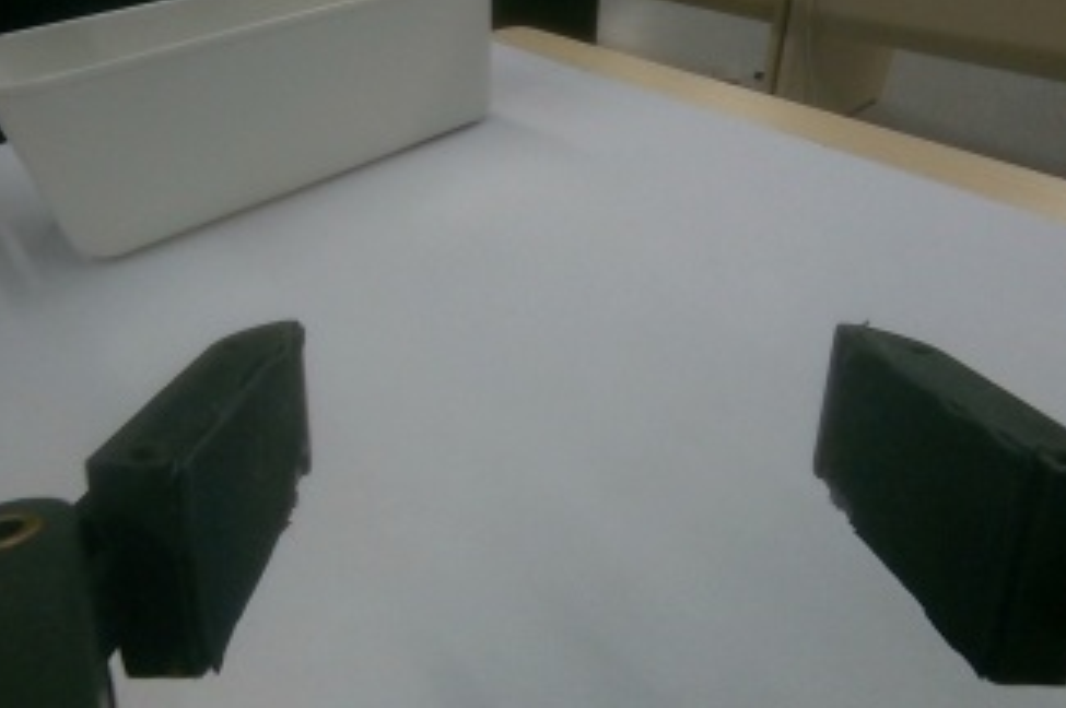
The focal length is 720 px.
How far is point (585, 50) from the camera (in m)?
0.640
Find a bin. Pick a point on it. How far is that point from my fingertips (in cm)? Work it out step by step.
Where the fingertips would meet: at (554, 355), depth ≈ 11.2 cm
Bin: at (247, 93), depth ≈ 35.5 cm
Forward = object depth - fingertip depth = 35.5 - 11.2 = 24.3 cm
Right of the fingertips ≈ -13.4 cm
Down from the fingertips ≈ -11.7 cm
Straight-line distance = √(forward² + right² + down²) = √(24.3² + (-13.4)² + (-11.7)²) = 30.1 cm
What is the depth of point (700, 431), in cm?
24.8
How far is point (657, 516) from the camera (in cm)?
22.2
